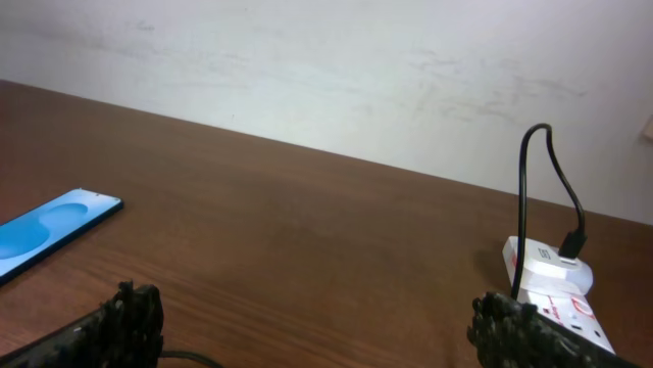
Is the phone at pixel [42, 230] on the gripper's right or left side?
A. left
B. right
A. left
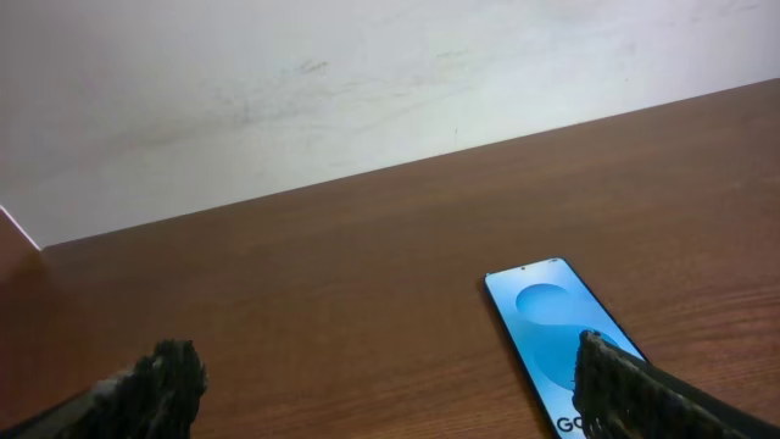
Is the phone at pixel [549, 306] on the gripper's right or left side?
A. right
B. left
A. right
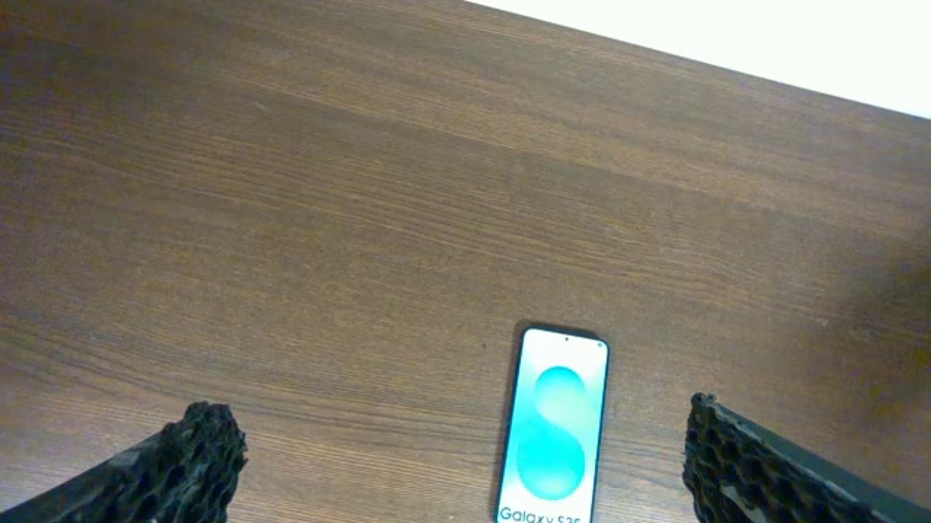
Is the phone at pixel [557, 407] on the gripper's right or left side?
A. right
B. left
A. right
